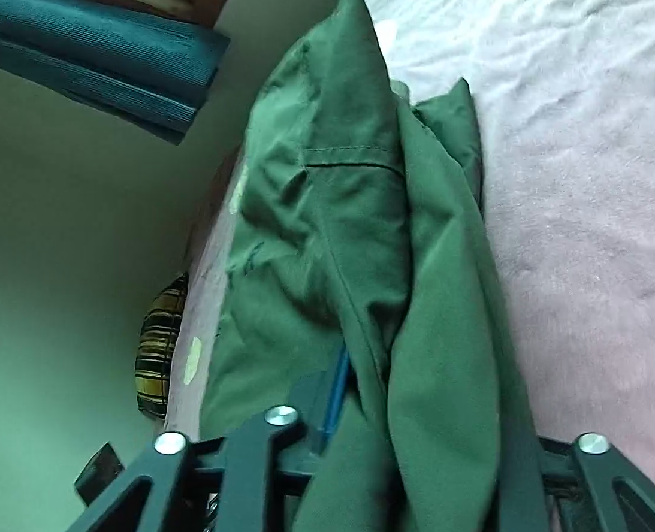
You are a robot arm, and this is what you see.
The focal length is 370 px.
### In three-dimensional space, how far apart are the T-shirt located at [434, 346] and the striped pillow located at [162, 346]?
997 millimeters

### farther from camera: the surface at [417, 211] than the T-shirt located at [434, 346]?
yes

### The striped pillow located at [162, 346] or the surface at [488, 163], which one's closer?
the surface at [488, 163]

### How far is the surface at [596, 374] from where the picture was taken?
88 millimeters

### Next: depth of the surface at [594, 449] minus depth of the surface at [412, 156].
-62 millimeters

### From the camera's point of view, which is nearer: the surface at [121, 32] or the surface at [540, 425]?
the surface at [540, 425]

